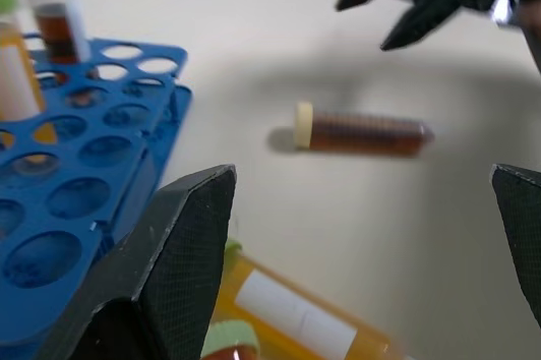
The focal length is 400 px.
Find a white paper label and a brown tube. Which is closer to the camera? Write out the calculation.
White paper label: pixel (262, 297), depth ≈ 18.2 cm
Brown tube: pixel (321, 131), depth ≈ 30.1 cm
Comparison: 18.2 < 30.1
Answer: white paper label
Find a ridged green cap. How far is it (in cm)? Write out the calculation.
Pixel: (227, 335)
Endpoints: (227, 322), (230, 348)
Size in pixels = sqrt((230 - 227)^2 + (348 - 322)^2) = 26 px
True size ≈ 1.0 cm
Distance = focal length * true size / size in pixels = 400 * 1.0 / 26 = 15.4 cm
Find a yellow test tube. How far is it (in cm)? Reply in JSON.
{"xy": [21, 97], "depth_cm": 22.9}
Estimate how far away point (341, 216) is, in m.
0.257
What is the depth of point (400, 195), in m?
0.277
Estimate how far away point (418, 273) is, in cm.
22.7
